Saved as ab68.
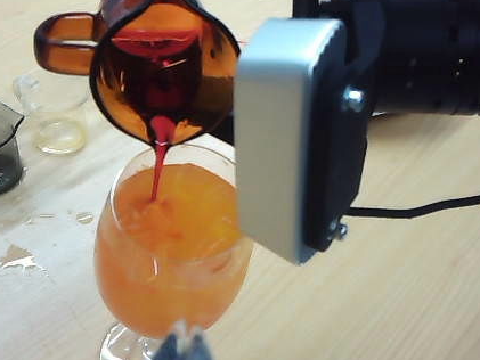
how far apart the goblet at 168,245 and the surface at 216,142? about 309 millimeters
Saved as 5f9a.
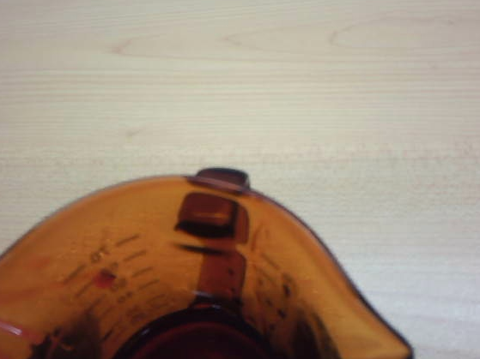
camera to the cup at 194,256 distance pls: about 90 millimeters
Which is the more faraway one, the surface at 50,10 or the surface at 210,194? the surface at 50,10
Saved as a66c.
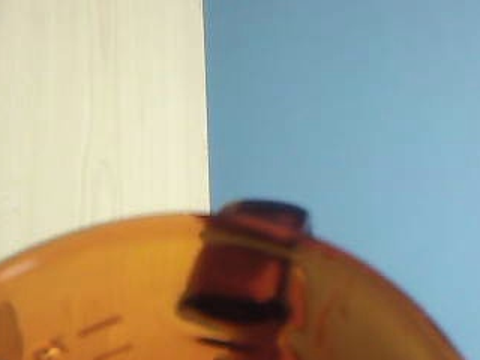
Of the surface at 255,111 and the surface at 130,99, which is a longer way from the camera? the surface at 255,111
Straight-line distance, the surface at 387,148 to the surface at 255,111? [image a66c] about 142 millimeters
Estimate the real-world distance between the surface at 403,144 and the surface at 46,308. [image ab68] about 392 millimeters
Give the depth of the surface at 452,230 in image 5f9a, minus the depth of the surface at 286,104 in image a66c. -549 millimeters
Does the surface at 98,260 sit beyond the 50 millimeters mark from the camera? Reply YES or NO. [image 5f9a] YES
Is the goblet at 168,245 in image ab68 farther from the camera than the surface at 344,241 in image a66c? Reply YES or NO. NO
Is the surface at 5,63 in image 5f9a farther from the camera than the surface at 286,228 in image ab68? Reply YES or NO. YES
